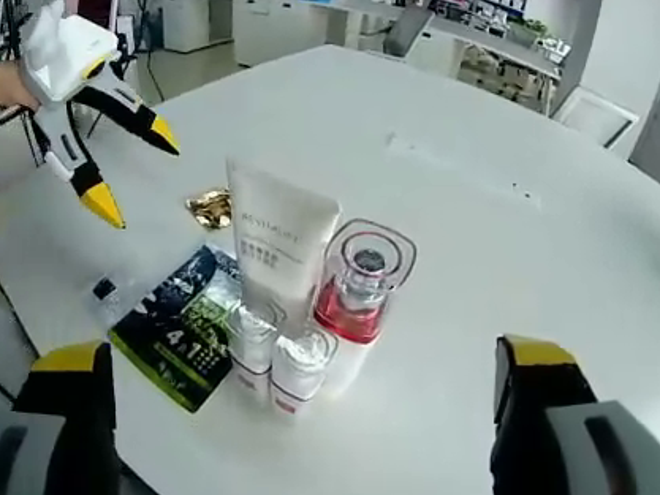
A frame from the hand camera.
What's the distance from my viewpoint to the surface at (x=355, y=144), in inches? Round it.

21 inches

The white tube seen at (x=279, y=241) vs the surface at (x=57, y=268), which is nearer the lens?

the white tube seen at (x=279, y=241)

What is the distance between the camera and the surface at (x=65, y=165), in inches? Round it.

8 inches

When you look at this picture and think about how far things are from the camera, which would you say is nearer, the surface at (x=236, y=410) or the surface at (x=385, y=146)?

the surface at (x=236, y=410)

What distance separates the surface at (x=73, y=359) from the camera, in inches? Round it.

3 inches

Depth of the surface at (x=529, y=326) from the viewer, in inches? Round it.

13 inches

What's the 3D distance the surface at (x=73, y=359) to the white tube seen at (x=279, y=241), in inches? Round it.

4 inches

